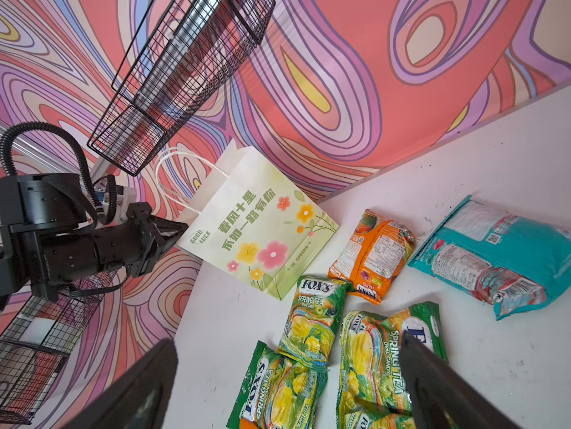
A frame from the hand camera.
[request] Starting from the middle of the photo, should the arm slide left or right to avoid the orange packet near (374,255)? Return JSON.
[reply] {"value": "left"}
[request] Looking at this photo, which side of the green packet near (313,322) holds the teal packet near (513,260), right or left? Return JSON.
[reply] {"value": "right"}
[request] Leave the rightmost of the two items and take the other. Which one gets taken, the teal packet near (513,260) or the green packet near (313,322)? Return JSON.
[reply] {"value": "the green packet"}
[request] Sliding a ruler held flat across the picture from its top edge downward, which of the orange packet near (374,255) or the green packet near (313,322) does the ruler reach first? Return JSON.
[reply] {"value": "the orange packet"}
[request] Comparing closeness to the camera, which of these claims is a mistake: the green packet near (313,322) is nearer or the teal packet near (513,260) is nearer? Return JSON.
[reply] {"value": "the green packet is nearer"}
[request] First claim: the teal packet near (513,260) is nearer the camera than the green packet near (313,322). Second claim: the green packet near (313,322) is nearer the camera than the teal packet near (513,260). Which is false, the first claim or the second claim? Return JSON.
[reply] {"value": "the second claim"}
